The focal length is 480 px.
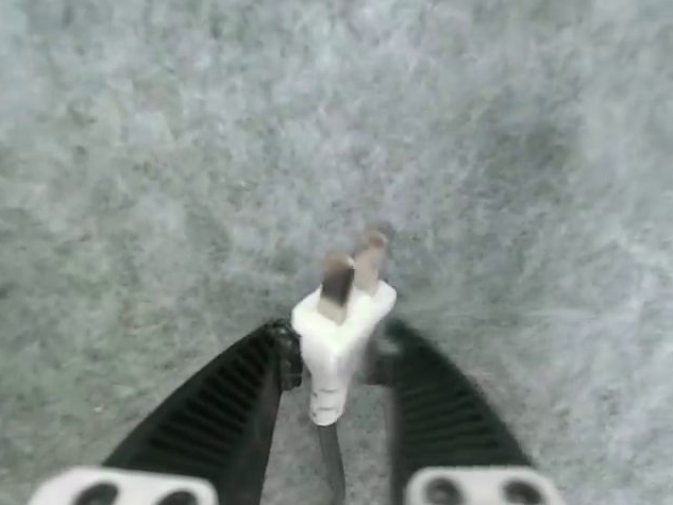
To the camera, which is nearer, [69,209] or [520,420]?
[69,209]

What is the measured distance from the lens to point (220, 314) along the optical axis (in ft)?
0.365

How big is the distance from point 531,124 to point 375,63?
3.8cm

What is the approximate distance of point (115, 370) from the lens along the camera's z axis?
0.113 metres

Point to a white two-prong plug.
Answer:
[341, 312]

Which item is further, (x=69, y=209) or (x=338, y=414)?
(x=338, y=414)

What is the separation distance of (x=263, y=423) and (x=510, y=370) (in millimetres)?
72

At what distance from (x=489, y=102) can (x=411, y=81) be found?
1.8cm

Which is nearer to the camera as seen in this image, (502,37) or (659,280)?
(502,37)

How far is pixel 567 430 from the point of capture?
5.81 inches

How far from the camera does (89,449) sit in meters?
0.121

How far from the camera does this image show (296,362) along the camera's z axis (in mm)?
116

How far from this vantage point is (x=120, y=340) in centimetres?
11.0

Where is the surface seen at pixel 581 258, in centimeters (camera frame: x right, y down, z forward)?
(6.3, 0.2, 12.2)

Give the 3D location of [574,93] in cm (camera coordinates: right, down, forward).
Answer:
(5.2, -3.5, 10.4)

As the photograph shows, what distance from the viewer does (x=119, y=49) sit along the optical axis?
87 millimetres

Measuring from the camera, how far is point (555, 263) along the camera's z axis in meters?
0.121

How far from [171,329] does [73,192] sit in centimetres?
3.6
